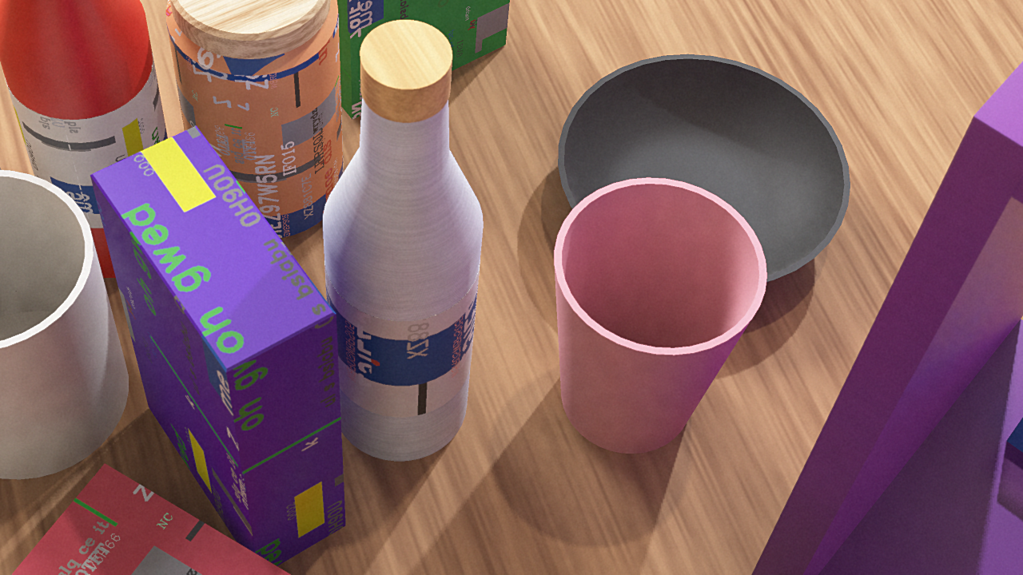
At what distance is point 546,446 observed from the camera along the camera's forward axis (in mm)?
703

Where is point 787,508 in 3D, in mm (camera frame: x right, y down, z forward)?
(98, 79, 565)

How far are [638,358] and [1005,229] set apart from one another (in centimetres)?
20.7

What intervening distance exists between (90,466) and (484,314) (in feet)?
0.619

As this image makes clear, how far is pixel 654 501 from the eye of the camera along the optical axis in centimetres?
69.1

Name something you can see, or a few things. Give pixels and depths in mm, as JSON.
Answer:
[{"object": "bottle", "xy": [403, 254], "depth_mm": 570}, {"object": "bowl", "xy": [714, 147], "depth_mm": 798}]

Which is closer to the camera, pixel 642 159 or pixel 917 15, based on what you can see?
pixel 642 159

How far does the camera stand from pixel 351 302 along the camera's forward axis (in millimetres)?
599

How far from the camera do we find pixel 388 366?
24.68 inches

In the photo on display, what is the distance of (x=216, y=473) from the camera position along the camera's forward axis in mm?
627

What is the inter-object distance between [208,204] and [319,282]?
19.0cm

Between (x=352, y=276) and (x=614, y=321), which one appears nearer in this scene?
(x=352, y=276)

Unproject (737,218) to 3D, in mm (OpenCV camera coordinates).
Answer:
(92, -28, 646)

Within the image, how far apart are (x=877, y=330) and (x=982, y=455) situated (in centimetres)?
25.9

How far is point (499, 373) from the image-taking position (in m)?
0.722

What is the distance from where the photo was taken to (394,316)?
596 millimetres

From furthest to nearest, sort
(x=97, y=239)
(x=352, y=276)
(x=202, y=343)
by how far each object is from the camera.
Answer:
(x=97, y=239)
(x=352, y=276)
(x=202, y=343)

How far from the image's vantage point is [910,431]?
0.597 metres
